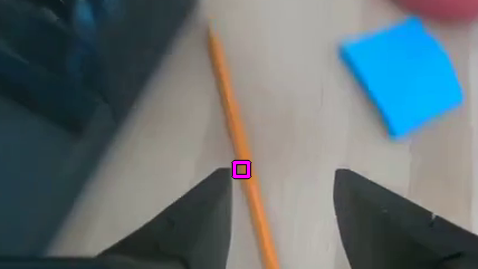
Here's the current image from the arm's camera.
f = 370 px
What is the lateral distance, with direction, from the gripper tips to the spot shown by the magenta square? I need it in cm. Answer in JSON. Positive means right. {"right_cm": -1.1}
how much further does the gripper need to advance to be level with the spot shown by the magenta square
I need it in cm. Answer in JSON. {"result_cm": 10.3}
